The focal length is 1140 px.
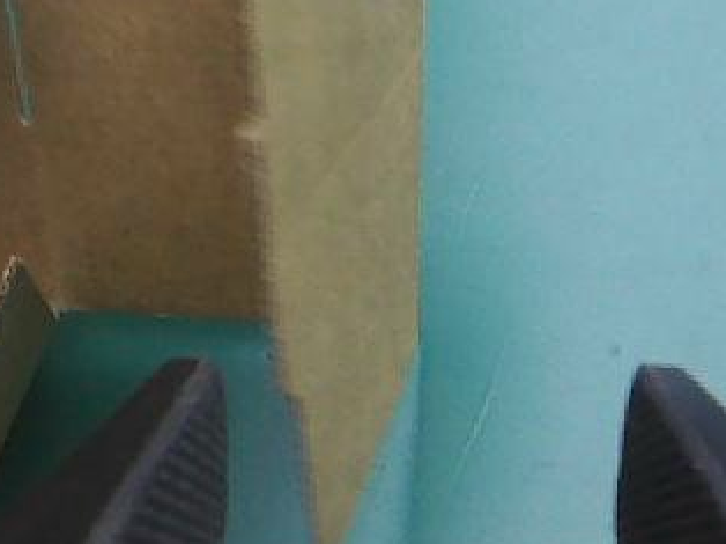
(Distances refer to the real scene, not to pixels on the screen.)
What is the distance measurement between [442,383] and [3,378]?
4.78 inches

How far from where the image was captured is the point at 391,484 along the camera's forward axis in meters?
0.318

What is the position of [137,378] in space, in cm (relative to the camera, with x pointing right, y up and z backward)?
(-6.5, -3.0, -33.9)

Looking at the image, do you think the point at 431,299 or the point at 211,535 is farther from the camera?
the point at 431,299

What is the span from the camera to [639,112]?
13.95 inches

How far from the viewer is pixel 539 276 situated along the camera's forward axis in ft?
1.104

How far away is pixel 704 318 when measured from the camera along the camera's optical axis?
1.059 feet

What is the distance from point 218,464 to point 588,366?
0.216m

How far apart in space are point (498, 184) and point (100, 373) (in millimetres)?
131

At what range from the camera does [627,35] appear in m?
0.367

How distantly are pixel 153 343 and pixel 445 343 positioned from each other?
3.37 inches

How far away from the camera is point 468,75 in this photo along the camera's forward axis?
37.1 cm

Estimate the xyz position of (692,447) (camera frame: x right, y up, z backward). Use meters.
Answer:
(0.028, -0.015, -0.100)

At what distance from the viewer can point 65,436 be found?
1.096ft

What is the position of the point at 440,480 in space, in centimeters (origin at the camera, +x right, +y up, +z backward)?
(2.1, -5.6, -31.6)

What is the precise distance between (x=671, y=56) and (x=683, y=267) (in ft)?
0.246

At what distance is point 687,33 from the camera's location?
0.364 meters

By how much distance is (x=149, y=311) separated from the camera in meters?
0.346

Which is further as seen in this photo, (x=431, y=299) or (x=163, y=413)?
(x=431, y=299)
